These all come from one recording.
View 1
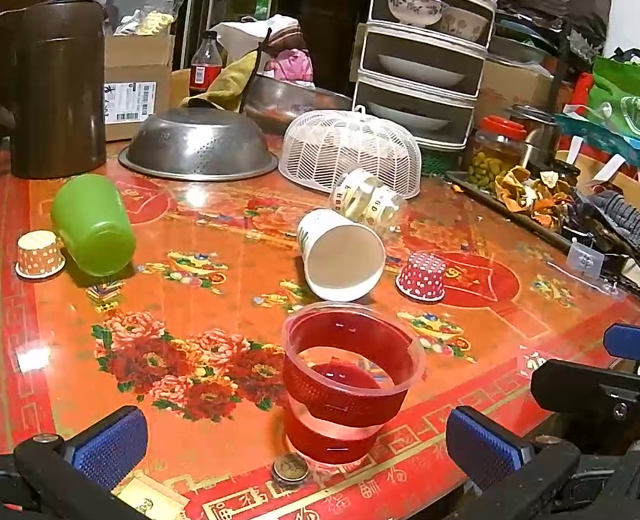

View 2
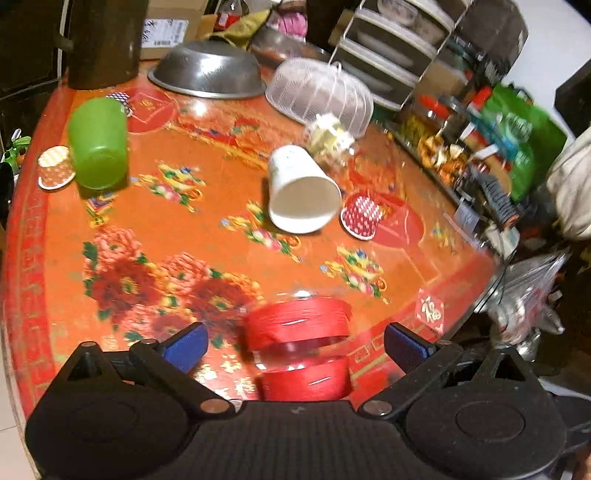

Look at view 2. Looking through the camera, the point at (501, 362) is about 7.9 centimeters away.
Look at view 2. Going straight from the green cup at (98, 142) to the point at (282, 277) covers 22.2 centimeters.
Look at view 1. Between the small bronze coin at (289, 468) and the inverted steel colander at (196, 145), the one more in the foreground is the small bronze coin.
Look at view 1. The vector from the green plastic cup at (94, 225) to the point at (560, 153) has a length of 114.3 centimeters.
